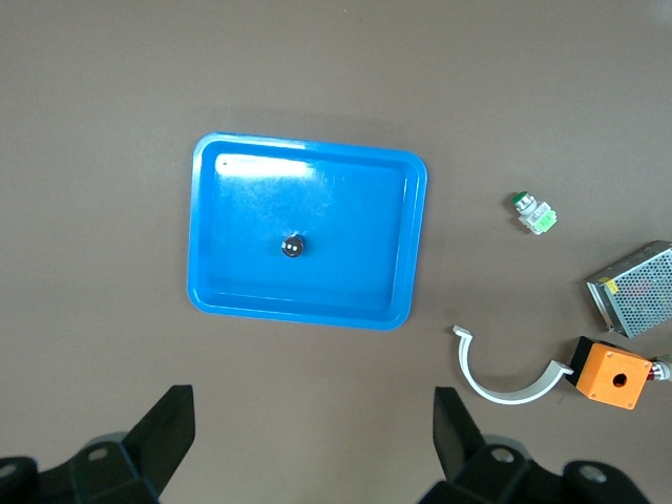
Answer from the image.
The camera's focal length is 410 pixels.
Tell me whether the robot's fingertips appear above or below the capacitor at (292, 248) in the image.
below
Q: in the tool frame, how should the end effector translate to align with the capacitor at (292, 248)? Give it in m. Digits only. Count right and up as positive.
-0.056, 0.038
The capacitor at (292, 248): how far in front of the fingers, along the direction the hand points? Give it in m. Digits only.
0.415
